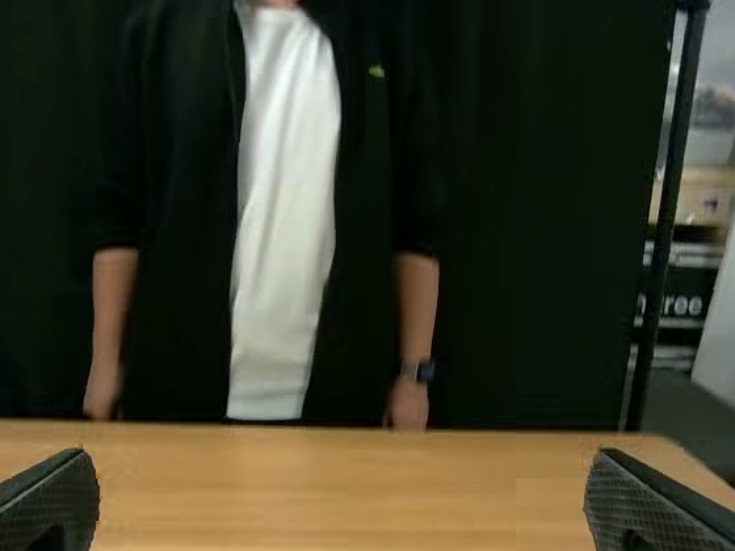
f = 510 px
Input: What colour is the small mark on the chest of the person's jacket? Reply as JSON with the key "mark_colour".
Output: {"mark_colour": "green"}
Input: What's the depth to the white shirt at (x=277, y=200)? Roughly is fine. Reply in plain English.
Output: Close to 69 cm.
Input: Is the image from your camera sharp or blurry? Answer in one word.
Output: Blurry
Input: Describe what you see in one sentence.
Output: A person whose head is out of view stands behind a light wooden table in front of a black curtain, with the dark textured tips of my gripper at the lower corners.
